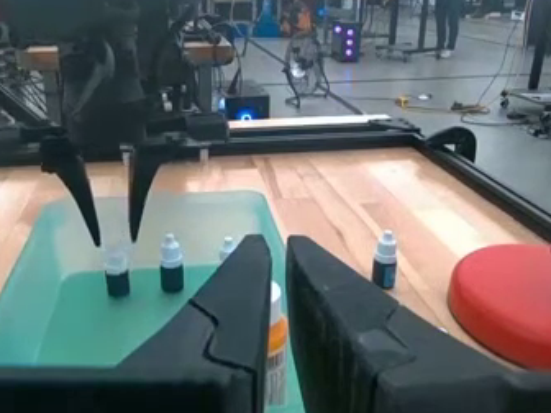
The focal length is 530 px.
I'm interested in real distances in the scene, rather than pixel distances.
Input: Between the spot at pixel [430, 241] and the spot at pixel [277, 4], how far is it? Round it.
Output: around 392cm
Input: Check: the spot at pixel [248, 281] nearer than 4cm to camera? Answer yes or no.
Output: no
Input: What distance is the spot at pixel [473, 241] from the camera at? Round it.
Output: around 54cm
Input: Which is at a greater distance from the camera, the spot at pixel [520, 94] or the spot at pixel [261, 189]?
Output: the spot at pixel [520, 94]
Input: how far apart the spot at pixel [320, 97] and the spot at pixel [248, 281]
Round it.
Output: around 387cm
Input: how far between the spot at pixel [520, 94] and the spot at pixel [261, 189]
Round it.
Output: around 406cm
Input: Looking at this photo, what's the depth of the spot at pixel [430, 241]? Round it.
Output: around 54cm
